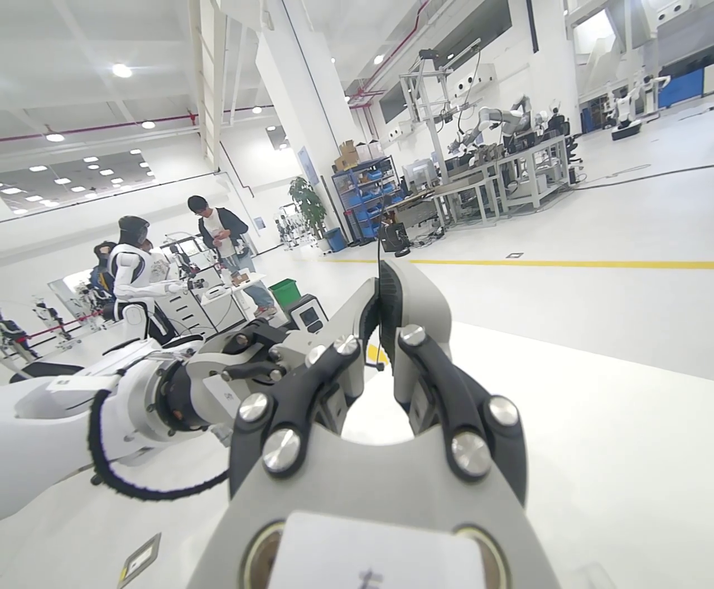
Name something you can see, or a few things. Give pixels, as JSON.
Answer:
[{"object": "zip tie", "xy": [379, 262]}]

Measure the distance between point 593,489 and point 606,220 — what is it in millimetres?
2962

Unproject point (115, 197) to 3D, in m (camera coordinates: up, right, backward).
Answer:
(1.625, -5.488, -5.199)

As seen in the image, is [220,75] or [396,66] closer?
[220,75]

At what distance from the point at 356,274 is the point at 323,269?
3.336 ft

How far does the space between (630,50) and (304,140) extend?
19.709 ft

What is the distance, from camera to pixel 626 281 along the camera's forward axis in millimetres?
1506

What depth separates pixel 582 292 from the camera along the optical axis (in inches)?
61.25

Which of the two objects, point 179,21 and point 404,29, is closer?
point 179,21

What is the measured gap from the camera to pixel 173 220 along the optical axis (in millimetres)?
5686

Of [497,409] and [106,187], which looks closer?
[497,409]

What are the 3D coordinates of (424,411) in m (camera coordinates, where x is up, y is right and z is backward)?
(-0.043, 0.015, -0.079)

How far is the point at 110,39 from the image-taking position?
3.523m

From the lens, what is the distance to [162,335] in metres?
2.837

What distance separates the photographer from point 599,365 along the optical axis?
0.348m

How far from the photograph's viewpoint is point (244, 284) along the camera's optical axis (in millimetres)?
2325

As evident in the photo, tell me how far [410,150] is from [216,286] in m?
4.994

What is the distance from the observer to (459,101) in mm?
4177
